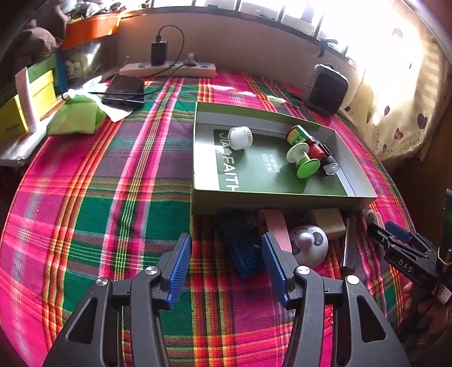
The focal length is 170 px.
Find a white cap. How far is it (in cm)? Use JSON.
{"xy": [240, 137], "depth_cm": 18.8}
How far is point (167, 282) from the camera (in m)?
0.070
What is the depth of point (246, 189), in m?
0.172
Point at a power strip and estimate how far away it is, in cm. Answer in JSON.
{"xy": [143, 69], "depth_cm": 31.3}
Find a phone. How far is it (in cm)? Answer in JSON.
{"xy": [121, 83], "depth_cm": 24.2}
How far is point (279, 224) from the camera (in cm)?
13.4
